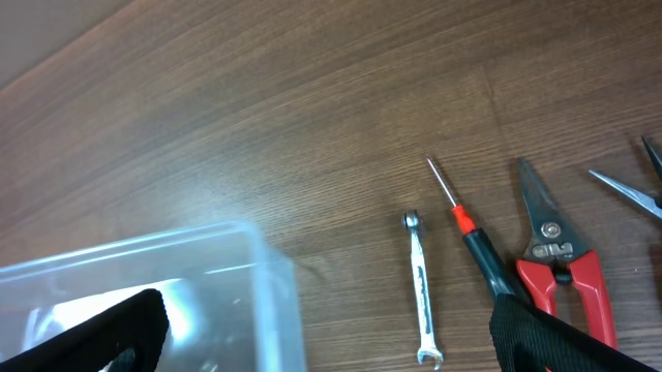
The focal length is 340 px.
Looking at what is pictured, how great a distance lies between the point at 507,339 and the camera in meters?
0.087

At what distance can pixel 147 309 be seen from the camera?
0.086 metres

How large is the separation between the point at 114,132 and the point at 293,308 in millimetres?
344

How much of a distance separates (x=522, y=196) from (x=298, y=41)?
0.878 ft

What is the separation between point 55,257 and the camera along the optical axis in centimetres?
45.6

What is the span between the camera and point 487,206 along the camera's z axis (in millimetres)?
274

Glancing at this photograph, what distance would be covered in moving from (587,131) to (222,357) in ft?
1.265

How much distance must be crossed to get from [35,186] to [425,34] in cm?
57.9

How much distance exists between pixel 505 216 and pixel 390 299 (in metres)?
0.117

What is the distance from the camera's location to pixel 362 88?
32.8cm

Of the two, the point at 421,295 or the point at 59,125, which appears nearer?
the point at 421,295

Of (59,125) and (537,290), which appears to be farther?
(59,125)

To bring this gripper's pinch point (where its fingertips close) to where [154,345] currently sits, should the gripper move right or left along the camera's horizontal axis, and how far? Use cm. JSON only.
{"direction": "left", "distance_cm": 4.6}

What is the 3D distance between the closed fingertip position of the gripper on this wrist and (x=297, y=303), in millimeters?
243

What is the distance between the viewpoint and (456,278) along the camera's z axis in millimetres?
275

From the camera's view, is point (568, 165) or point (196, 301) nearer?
point (568, 165)

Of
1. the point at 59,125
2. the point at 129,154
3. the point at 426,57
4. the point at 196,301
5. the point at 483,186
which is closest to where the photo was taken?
the point at 483,186

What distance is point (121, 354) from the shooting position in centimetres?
7.8

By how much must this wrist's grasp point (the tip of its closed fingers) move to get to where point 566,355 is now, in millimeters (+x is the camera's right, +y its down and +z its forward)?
(48, -1, -29)

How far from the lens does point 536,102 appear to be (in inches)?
10.66

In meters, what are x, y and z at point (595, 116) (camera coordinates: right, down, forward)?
(0.205, -0.053, 0.255)

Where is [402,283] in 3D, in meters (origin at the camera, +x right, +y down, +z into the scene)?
(0.065, 0.086, 0.290)

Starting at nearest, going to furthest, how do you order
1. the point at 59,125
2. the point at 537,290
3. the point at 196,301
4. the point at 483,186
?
the point at 537,290 → the point at 483,186 → the point at 196,301 → the point at 59,125

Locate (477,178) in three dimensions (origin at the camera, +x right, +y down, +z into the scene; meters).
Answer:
(0.125, -0.006, 0.280)

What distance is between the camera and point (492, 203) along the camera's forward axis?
10.74 inches

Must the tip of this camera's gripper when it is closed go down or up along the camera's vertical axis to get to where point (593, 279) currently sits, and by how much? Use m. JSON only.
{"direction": "down", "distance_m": 0.031}

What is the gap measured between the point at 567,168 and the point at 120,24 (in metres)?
0.574
